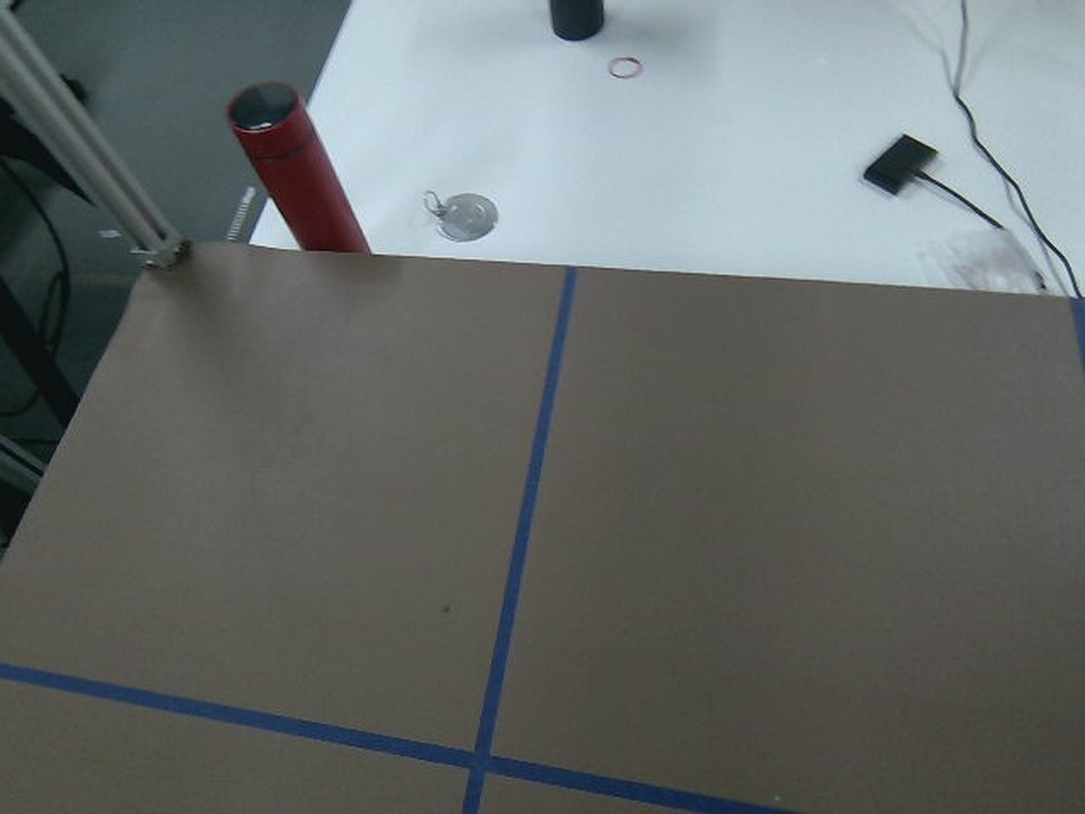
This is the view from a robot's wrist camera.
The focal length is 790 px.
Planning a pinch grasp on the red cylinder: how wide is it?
5.9 centimetres.

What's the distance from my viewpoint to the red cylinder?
66.3 centimetres.

